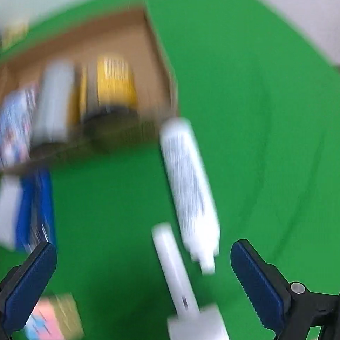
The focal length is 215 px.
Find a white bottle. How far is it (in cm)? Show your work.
Pixel: (189, 185)
Edges: (173, 200), (211, 192)
Size in the image = √((211 - 173)² + (200 - 192)²) = 39 px
Real size ≈ 5.0 cm
Depth = focal length × real size / size in the image = 215 × 5.0 / 39 = 27.6 cm
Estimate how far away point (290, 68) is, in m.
0.319
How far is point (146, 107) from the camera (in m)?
0.340
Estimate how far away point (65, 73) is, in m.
0.356
